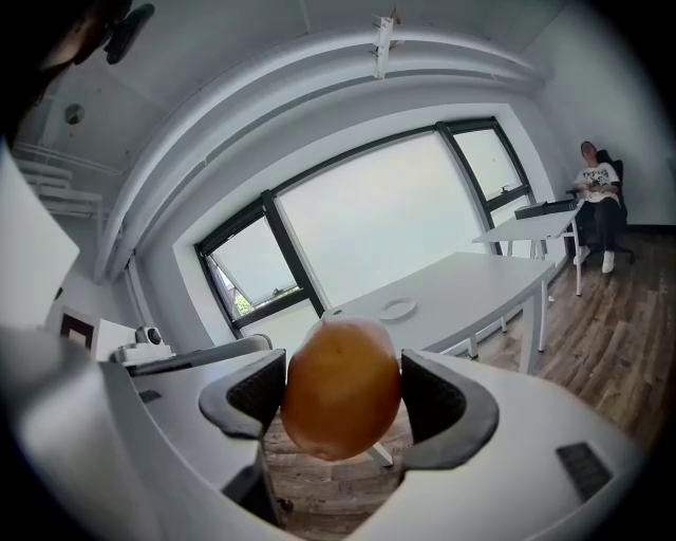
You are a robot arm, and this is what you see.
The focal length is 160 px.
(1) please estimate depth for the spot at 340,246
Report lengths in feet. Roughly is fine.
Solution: 4 ft
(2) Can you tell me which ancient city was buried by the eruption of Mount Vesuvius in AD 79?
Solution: Pompeii was buried by the eruption of Mount Vesuvius in AD 79, as was nearby Herculaneum.
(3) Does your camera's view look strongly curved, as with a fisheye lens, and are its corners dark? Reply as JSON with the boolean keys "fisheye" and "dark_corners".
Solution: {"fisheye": true, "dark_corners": true}
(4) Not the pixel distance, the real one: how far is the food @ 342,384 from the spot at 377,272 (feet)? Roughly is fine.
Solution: 4 ft
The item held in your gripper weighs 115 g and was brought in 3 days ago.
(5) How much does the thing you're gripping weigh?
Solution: It weighs 115 g.
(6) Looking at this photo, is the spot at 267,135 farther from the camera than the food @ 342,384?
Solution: Yep
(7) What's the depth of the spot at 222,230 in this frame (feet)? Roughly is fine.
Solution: 4 ft
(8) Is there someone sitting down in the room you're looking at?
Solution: Yes, someone is sitting in a chair on the right side of the view.
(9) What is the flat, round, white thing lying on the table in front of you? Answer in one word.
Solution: Plate
